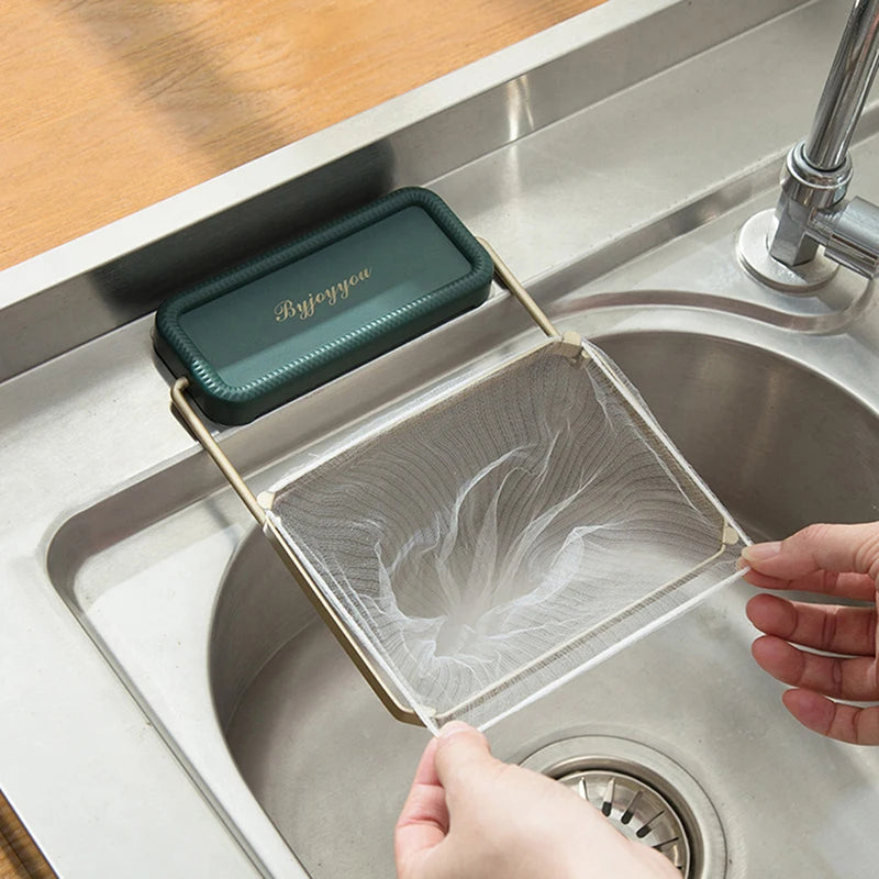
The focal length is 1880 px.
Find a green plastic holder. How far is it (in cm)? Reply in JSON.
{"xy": [322, 306], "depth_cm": 87.2}
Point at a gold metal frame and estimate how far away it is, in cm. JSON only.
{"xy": [299, 564], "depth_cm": 79.9}
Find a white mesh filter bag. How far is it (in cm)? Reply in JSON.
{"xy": [509, 533], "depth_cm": 87.4}
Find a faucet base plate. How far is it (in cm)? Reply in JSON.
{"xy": [771, 266], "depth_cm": 91.1}
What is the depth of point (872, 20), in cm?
78.8
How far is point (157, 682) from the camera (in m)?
0.800
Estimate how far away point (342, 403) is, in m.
0.878
